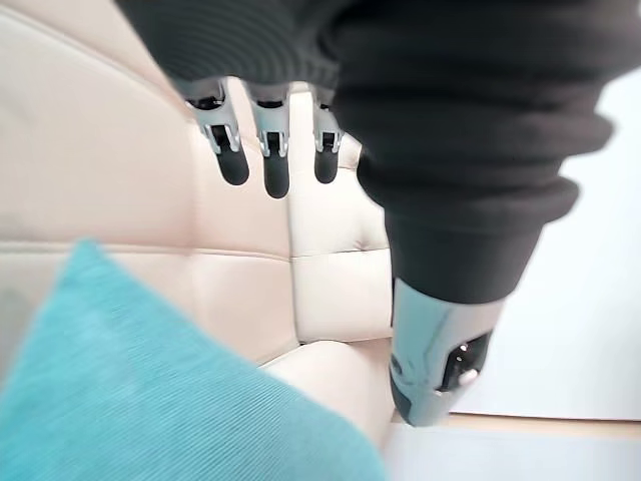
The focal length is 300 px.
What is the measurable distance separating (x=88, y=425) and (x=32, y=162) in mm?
224

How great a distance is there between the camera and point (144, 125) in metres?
0.344

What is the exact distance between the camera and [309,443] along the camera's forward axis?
16.4cm

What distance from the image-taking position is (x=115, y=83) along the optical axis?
317mm

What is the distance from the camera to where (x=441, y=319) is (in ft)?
0.224

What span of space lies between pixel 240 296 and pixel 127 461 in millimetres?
343

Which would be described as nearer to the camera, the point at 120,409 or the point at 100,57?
the point at 120,409

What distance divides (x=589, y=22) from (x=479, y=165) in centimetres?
2.3

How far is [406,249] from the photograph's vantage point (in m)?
0.065

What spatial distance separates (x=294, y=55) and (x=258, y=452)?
0.537ft

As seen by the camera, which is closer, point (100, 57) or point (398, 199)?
point (398, 199)

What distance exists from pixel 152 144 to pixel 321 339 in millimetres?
510

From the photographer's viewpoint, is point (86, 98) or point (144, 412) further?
point (86, 98)

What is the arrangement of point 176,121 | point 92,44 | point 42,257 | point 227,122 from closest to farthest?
point 227,122 → point 42,257 → point 92,44 → point 176,121

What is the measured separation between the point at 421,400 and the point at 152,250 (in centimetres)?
33.8

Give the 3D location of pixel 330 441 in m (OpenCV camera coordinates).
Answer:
(0.001, 0.110, 0.174)

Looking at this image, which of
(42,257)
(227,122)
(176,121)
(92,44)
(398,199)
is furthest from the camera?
(176,121)

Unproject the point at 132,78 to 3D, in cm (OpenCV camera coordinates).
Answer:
(-21.7, -18.8, 33.6)

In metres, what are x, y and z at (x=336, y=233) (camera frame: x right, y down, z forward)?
(0.017, -0.036, 0.713)

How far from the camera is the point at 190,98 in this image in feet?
0.363

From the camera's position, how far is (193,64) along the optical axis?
0.074 metres

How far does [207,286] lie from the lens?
0.408m

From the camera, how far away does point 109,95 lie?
310 millimetres
